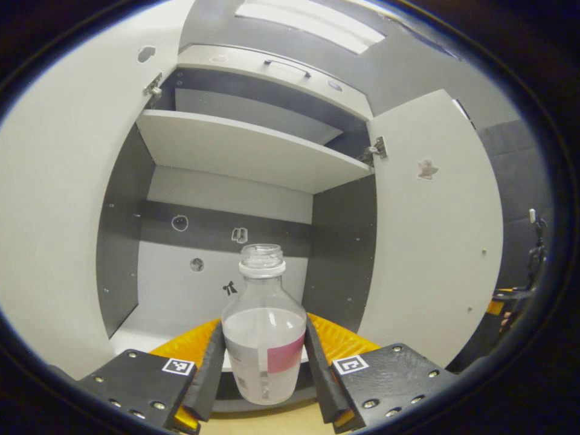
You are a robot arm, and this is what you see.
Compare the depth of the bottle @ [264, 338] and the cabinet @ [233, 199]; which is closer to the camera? the bottle
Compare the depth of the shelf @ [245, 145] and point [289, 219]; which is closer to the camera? the shelf @ [245, 145]
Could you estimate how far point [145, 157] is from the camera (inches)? 13.0 in
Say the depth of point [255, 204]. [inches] 21.7 in
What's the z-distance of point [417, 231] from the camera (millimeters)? 297 mm
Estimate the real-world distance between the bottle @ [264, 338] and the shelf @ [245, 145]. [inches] 14.1 in
